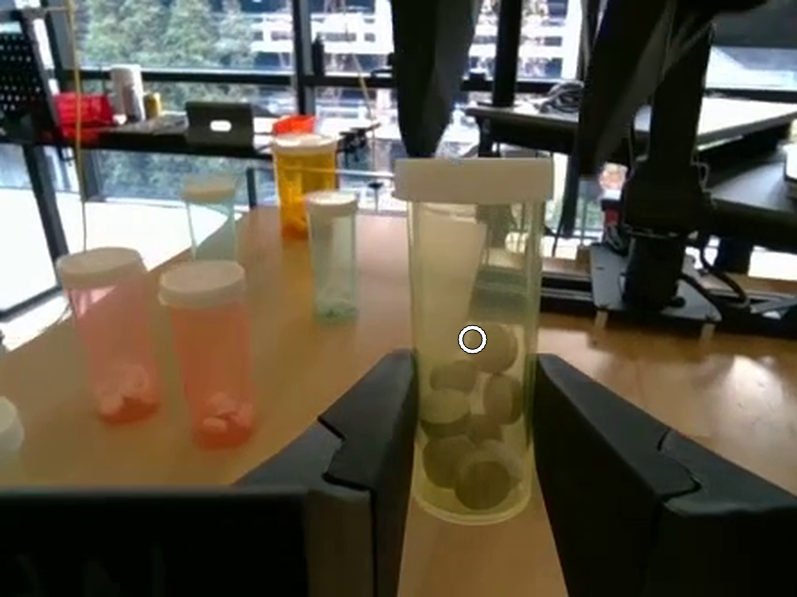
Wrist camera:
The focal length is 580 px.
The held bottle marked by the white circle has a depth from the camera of 0.097 m.
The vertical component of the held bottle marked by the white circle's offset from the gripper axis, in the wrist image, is 0.013 m up.
